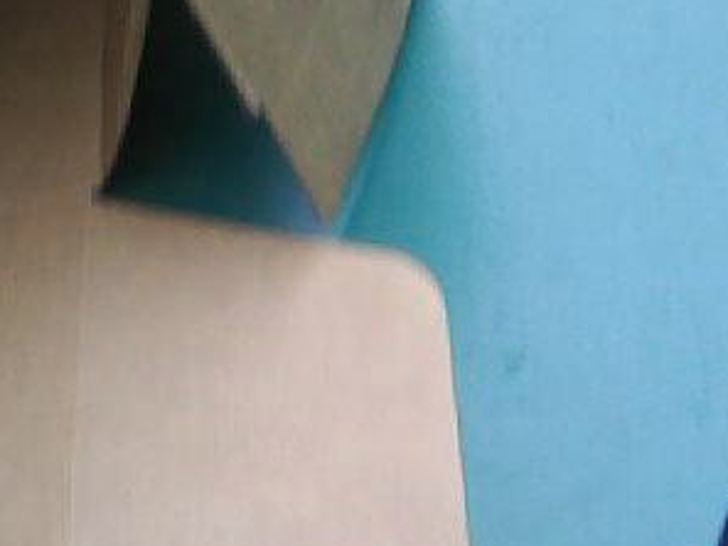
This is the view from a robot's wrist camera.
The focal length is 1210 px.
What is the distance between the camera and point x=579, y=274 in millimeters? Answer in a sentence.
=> The z-distance from the camera to point x=579, y=274 is 314 mm.
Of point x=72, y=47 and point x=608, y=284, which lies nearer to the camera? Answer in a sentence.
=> Of point x=72, y=47 and point x=608, y=284, the camera is closer to point x=608, y=284.
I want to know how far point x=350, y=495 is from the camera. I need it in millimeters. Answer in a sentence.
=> Along the camera's viewing axis, point x=350, y=495 is 297 mm out.
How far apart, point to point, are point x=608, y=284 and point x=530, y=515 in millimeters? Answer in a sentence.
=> Measured in 3D, the distance from point x=608, y=284 to point x=530, y=515 is 63 mm.
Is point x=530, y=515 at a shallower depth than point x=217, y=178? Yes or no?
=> Yes
